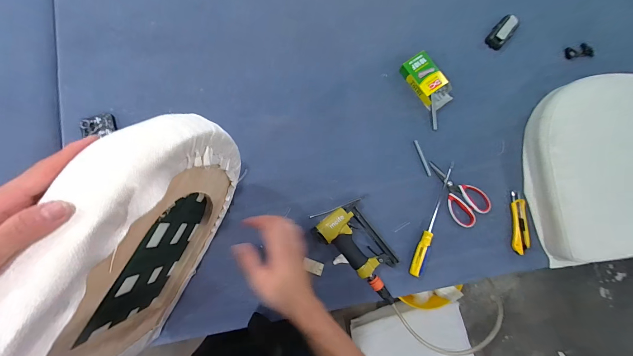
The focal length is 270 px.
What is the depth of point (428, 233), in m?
0.68
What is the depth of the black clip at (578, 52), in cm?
78.3
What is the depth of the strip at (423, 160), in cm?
71.4
